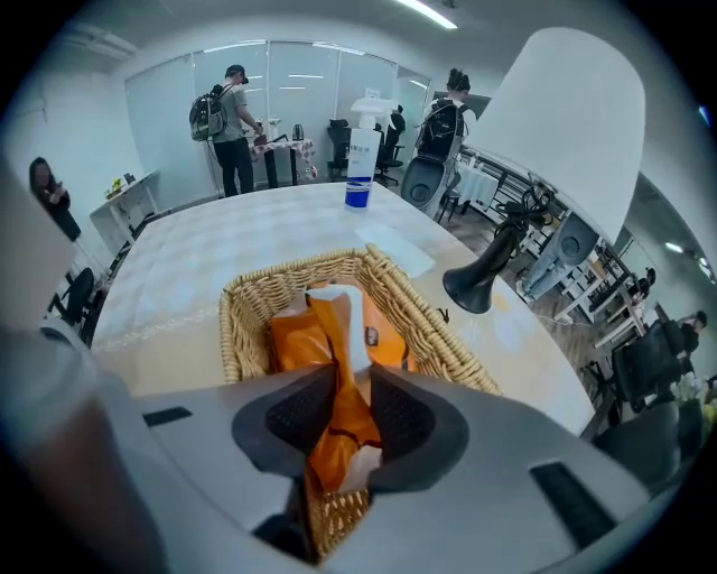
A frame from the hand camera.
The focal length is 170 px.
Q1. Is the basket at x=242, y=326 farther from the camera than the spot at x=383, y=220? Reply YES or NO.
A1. NO

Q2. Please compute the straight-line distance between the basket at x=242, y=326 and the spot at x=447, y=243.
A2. 401 millimeters

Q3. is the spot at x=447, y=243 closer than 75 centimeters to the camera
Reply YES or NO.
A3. YES

